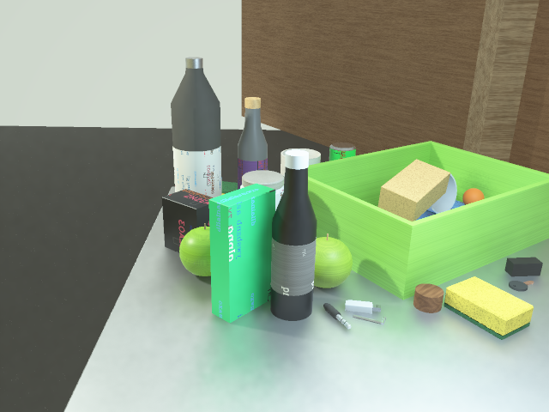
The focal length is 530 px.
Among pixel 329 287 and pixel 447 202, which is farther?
pixel 447 202

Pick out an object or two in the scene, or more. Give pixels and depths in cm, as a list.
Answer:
- plug (361, 306): 75.5 cm
- box (241, 250): 70.5 cm
- cylinder (428, 298): 75.4 cm
- bottle (196, 133): 93.7 cm

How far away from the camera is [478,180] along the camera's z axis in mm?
1099

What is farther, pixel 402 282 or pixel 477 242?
pixel 477 242

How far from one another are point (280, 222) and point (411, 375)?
0.24 m

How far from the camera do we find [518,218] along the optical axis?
3.009 feet

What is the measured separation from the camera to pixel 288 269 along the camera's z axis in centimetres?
70.8

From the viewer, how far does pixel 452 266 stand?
843 mm

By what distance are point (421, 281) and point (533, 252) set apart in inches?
11.04

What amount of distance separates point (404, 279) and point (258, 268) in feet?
0.71

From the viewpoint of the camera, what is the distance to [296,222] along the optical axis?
685 millimetres

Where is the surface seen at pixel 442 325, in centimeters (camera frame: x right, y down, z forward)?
(23.0, 16.4, 73.3)

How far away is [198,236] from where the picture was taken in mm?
817

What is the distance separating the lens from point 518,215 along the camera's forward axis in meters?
0.91

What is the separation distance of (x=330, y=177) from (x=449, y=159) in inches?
11.57

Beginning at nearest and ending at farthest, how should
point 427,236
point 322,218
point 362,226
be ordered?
point 427,236 < point 362,226 < point 322,218

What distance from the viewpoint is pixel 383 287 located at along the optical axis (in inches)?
32.37

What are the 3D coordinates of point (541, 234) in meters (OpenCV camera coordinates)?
(0.493, 0.053, 0.987)
